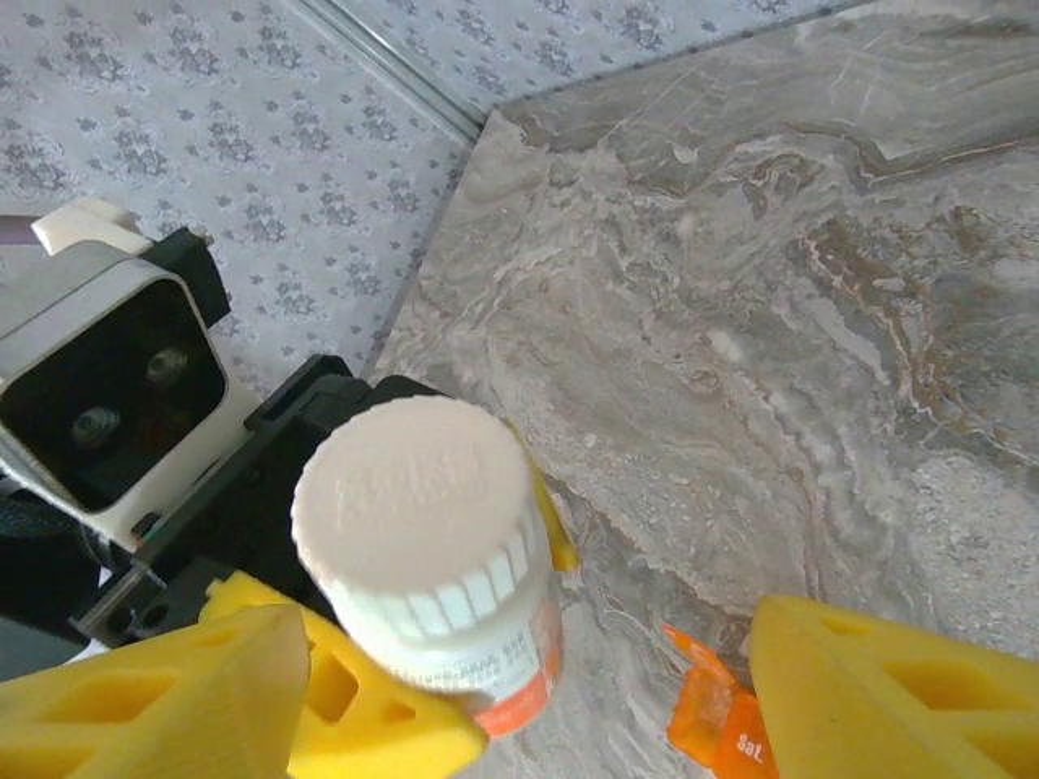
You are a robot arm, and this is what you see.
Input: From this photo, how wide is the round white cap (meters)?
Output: ~0.039 m
